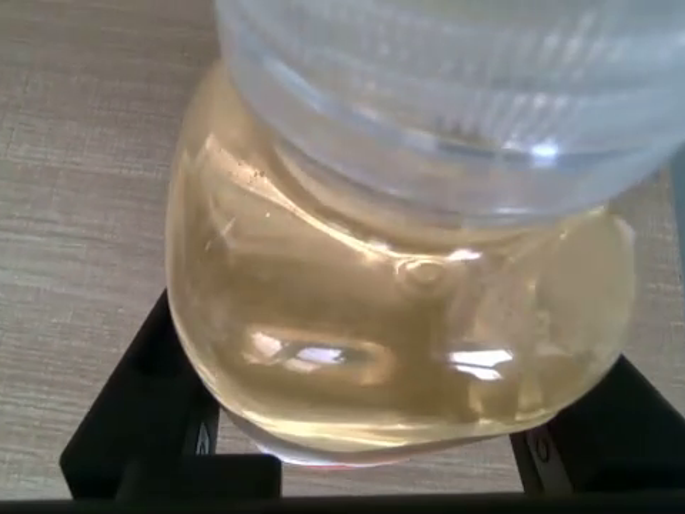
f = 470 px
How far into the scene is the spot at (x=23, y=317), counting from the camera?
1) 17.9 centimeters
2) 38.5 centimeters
1
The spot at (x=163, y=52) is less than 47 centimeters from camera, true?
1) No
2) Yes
2
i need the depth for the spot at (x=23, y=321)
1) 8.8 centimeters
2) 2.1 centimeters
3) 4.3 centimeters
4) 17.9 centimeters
4
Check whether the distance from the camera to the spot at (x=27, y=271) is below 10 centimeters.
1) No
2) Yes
1
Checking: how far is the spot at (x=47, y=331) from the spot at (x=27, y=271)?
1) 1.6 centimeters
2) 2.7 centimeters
2
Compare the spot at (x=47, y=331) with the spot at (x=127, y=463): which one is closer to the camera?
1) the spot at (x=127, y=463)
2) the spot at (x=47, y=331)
1
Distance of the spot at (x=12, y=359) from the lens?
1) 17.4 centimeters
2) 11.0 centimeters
1
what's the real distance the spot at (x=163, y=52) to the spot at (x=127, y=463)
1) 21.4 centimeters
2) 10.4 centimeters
1
